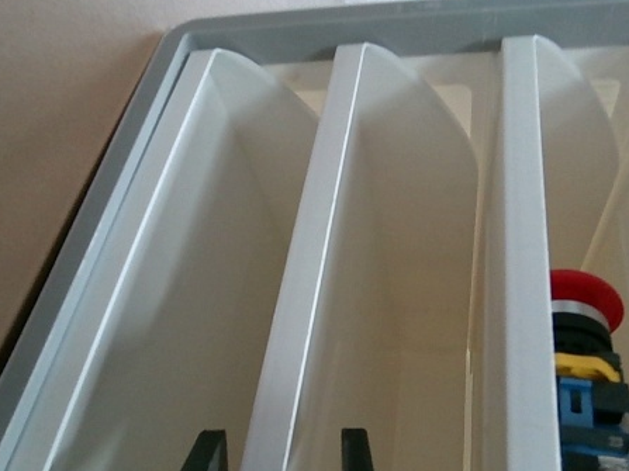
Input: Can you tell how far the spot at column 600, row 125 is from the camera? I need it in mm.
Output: 240 millimeters
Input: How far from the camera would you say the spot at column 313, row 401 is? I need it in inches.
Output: 6.5 inches
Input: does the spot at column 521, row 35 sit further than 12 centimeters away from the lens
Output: Yes
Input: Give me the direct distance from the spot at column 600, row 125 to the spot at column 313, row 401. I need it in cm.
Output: 17.8 centimeters
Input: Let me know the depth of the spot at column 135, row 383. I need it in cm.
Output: 19.8 centimeters
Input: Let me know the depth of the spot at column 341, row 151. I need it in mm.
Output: 204 millimeters
